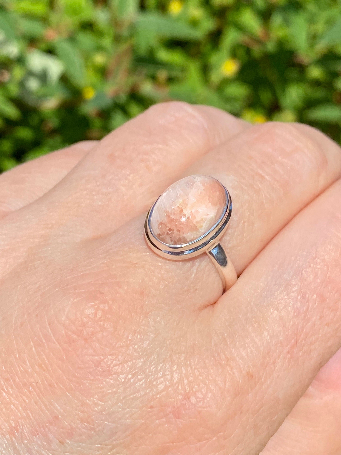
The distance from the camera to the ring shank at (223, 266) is 12.1 centimeters.
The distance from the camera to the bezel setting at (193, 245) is 11.6 centimeters.
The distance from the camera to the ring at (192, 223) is 11.7 centimeters.
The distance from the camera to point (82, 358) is 11.2 centimeters.
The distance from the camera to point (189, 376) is 11.3 centimeters.
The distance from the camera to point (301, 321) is 11.8 centimeters.
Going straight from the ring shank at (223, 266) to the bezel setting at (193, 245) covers 0.8 centimeters.
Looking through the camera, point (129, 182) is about 13.4 centimeters away.
